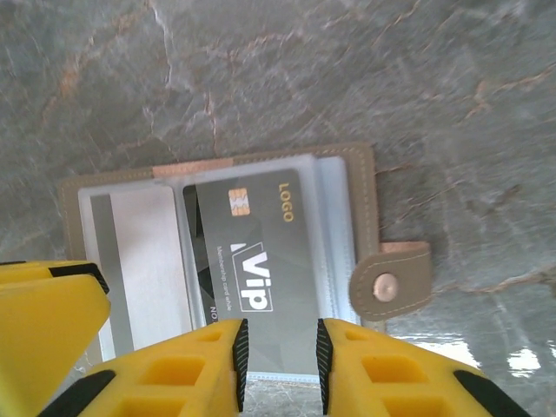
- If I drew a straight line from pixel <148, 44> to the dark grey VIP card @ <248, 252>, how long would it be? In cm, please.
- It's about 10.9 cm.
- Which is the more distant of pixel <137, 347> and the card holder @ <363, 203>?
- Pixel <137, 347> is the farther one.
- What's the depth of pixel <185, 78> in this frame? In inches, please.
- 6.1 in, roughly.
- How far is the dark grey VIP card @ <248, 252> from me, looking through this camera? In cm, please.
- Close to 14.5 cm.
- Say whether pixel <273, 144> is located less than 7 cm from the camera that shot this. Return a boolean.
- False
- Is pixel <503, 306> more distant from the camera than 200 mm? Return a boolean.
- False
